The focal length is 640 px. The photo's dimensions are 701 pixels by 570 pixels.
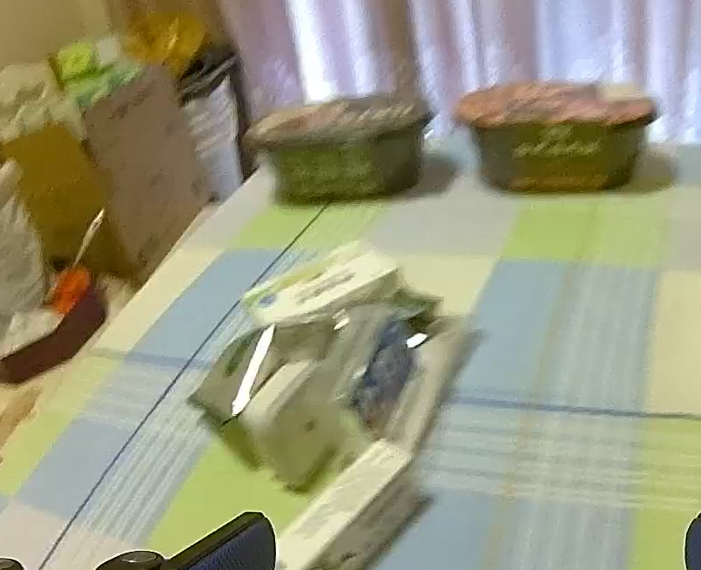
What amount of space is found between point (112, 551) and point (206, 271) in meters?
0.335

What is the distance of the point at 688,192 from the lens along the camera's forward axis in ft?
2.010

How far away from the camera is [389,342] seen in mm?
413

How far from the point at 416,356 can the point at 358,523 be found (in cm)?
15.4

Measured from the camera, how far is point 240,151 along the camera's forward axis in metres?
1.859

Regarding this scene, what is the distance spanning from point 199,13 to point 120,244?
2.814 feet

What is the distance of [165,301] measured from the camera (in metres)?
0.639

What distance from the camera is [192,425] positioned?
480 mm

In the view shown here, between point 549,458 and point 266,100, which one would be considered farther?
point 266,100

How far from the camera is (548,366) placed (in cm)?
44.8

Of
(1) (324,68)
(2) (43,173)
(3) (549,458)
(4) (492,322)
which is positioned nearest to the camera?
(3) (549,458)

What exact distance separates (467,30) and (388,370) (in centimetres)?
139.1

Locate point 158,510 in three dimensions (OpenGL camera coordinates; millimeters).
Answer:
(-136, -148, -414)

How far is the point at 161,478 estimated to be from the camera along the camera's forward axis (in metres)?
0.441

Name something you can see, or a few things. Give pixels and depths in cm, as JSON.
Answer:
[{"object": "long white box", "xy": [346, 534], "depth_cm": 32.8}]

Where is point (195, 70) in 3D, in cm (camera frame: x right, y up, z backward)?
(-42.5, 57.0, -164.0)

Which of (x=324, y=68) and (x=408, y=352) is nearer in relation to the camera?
(x=408, y=352)

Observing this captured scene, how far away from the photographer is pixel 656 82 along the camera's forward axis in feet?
4.767
